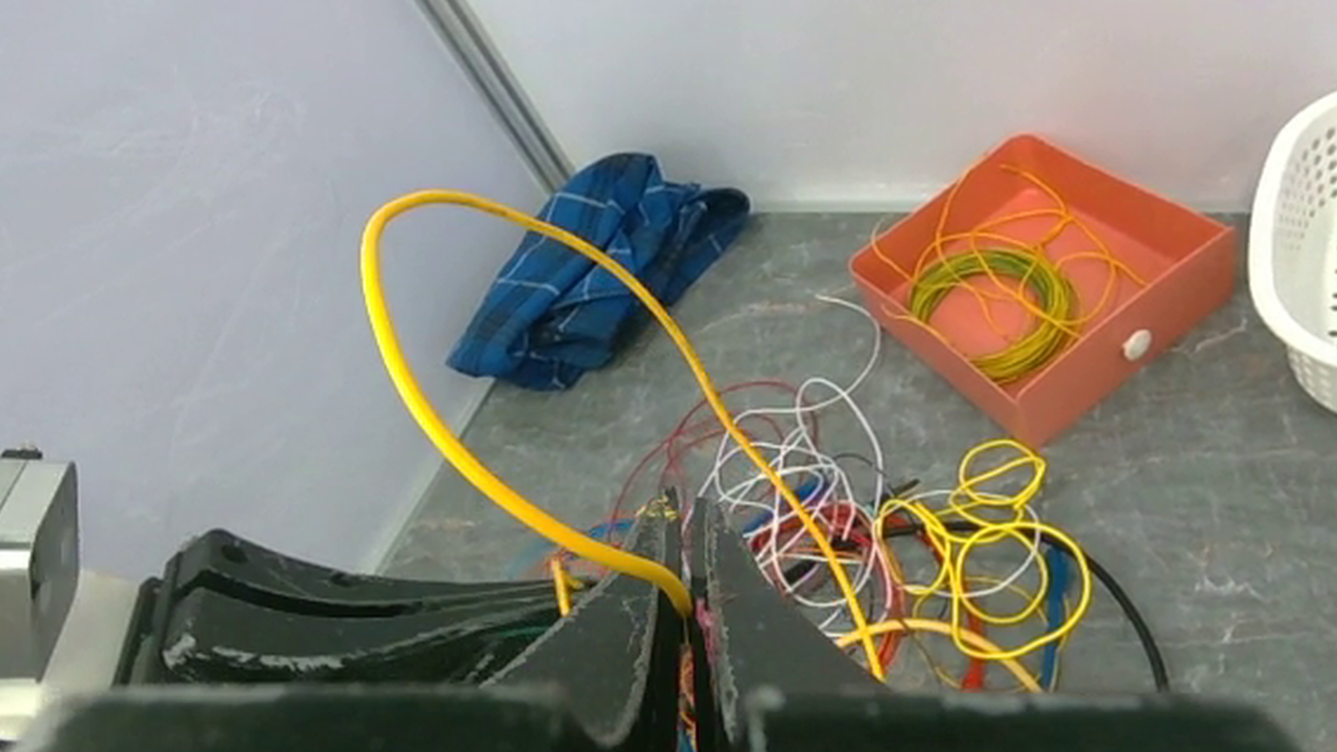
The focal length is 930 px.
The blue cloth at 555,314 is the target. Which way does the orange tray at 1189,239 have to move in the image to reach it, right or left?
left
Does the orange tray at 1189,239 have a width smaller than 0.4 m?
yes
